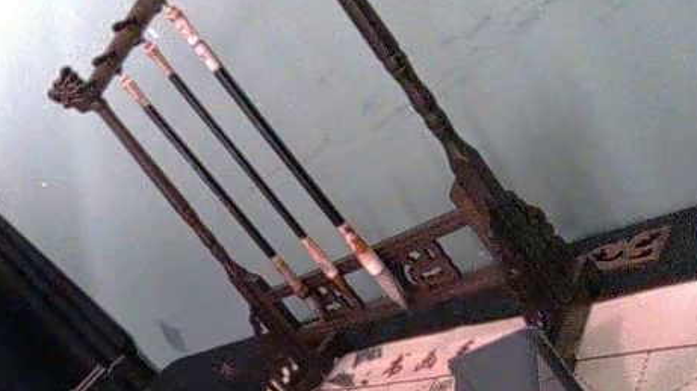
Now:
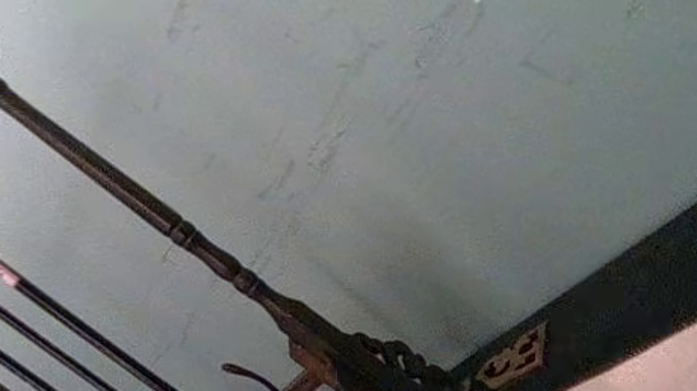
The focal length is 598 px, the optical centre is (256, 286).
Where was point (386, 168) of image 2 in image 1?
[580, 46]
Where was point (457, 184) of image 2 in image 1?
[643, 79]
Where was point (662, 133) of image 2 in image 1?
out of view
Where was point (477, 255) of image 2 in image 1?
[628, 151]
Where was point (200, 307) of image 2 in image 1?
[338, 134]
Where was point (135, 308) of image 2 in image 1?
[274, 120]
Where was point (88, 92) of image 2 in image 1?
out of view
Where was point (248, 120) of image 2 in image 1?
out of view
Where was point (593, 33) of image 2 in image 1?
out of view
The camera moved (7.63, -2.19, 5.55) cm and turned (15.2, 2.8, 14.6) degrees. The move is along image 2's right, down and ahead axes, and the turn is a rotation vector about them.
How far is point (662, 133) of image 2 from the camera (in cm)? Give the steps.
Match in image 1: out of view, so can't triangulate
Depth by eye ≈ 29.6 cm
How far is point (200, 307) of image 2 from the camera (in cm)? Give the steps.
Match in image 1: (338, 134)
Lens distortion: small
Without the rotation = (338, 134) rotated by (-15.2, -2.8, -14.6) degrees = (287, 283)
Shift in x = 287 − 200 = 87 px
Pixels from centre = 287 − 256 = 31 px
Depth = (focal length × move right − pixels from centre × move ahead) ÷ shift = (598 × 7.63 − 31 × 5.55) ÷ 87 = (4562.74 − 172.05) ÷ 87 = 4390.69 ÷ 87 = 50.5 cm
